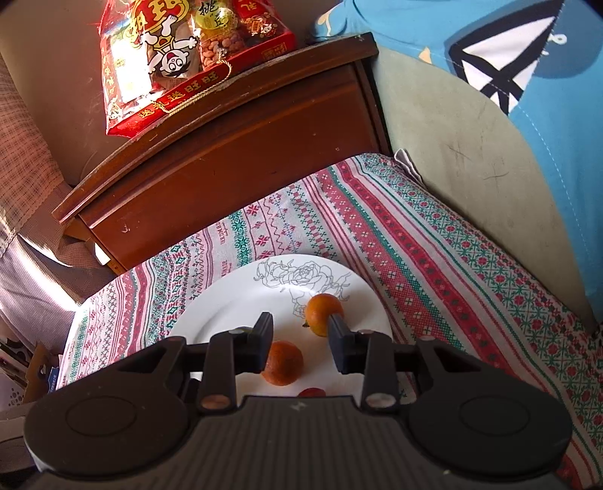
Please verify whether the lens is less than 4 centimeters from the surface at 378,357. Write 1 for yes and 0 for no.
0

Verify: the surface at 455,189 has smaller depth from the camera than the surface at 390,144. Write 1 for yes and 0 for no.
1

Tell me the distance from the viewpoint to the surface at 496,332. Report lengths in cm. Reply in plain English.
Looks like 14.6 centimeters.

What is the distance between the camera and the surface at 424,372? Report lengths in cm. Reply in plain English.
It's about 6.9 centimeters away.

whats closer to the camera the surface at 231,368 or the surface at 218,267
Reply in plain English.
The surface at 231,368 is closer to the camera.

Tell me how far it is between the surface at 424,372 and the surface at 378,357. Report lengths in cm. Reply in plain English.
Approximately 1.5 centimeters.

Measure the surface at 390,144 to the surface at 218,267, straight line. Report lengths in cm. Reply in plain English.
About 28.2 centimeters, straight-line.

